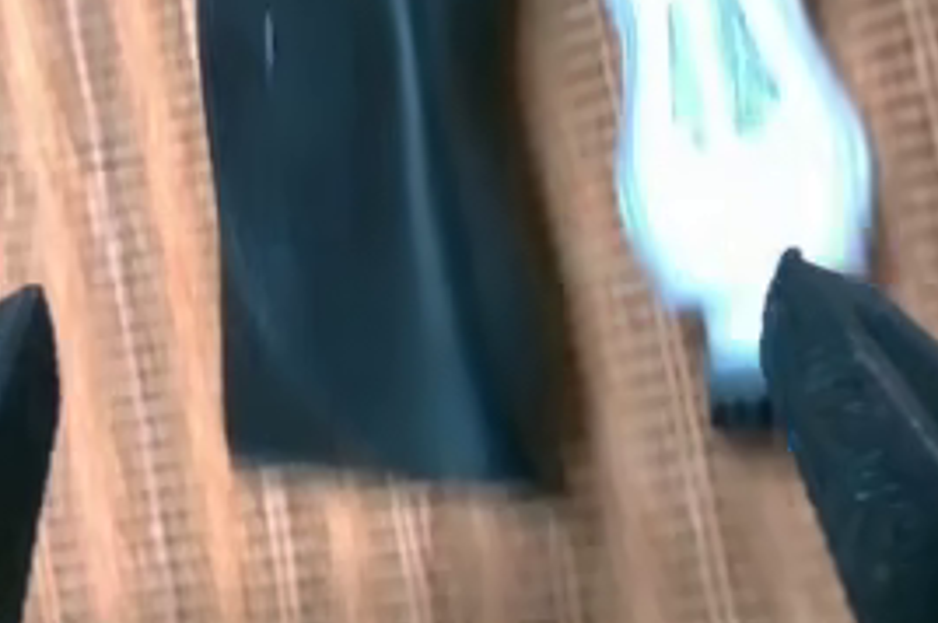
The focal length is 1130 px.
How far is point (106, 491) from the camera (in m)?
0.256
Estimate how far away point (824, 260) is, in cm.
19.7
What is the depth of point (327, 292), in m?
0.237
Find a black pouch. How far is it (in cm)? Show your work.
Position in the image: (390, 351)
Edge pixels: (208, 117), (508, 95)
Size in the image = sqrt((508 - 208)^2 + (117 - 95)^2) = 301 px
Physical size: about 6.5 cm
Depth = focal length * physical size / size in the image = 1130 * 6.5 / 301 = 24.4 cm
